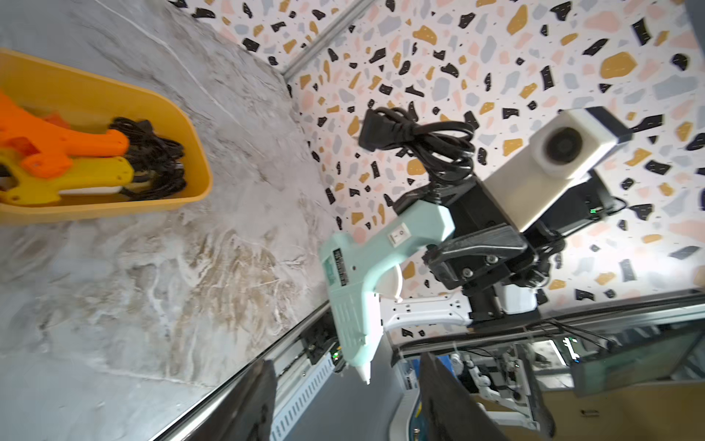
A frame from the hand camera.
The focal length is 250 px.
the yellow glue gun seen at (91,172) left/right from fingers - left by 0.292m
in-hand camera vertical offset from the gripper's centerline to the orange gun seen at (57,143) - up by 0.049m
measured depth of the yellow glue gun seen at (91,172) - 0.282m
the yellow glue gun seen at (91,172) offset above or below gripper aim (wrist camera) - up by 0.016m
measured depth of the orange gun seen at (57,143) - 0.248m
